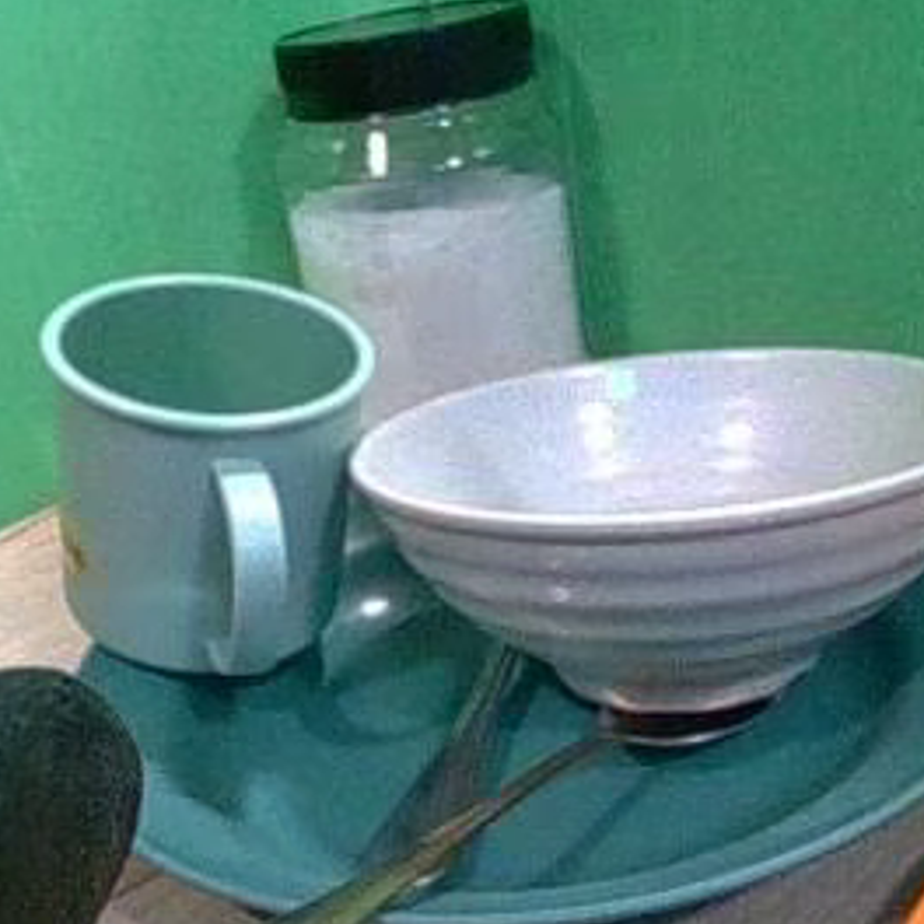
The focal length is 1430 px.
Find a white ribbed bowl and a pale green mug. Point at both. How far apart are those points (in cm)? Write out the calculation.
White ribbed bowl: pixel (659, 523), depth ≈ 25.8 cm
Pale green mug: pixel (208, 386), depth ≈ 33.0 cm
Difference across the image ≈ 10.1 cm
Depth difference = 33.0 - 25.8 = 7.2 cm
Distance = √(difference across the image² + depth difference²) = √(10.1² + 7.2²) = 12.4 cm
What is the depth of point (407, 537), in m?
0.291
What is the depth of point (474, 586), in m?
0.286
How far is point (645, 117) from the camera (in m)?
0.447
